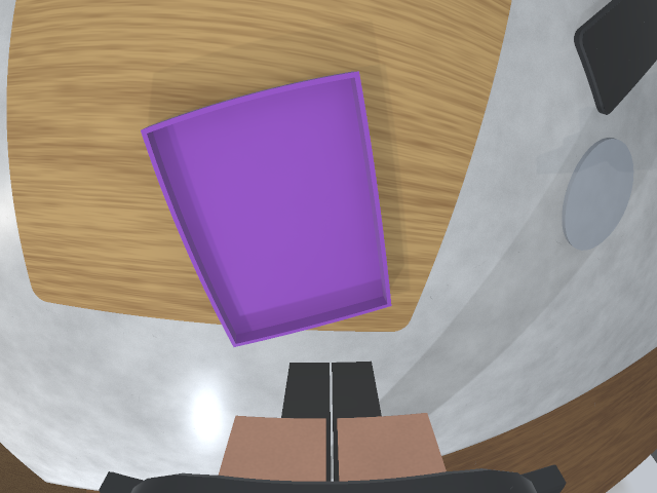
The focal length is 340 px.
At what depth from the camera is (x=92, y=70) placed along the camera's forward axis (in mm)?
127

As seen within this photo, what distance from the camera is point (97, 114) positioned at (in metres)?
0.138

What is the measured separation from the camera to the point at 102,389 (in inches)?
8.99

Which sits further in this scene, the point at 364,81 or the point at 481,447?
the point at 481,447

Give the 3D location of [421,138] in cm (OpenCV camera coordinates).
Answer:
(5.2, -6.1, 17.9)

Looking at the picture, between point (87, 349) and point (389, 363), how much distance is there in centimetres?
24.1

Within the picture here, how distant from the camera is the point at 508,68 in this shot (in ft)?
0.545

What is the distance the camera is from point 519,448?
495 mm

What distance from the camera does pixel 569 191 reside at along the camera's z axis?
0.705 ft

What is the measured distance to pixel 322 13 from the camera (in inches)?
5.46

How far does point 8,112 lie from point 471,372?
420mm

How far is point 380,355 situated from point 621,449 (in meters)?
0.663

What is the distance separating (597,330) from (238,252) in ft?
1.449

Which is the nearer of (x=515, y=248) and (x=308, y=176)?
(x=308, y=176)

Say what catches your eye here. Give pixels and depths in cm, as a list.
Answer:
- coaster [597,193]: 22.1 cm
- phone [617,49]: 15.8 cm
- tray [277,205]: 18.0 cm

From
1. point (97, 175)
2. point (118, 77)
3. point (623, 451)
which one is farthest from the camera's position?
point (623, 451)

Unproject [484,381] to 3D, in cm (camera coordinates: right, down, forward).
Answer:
(16.5, 14.3, 31.7)

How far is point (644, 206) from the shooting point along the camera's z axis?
251 mm
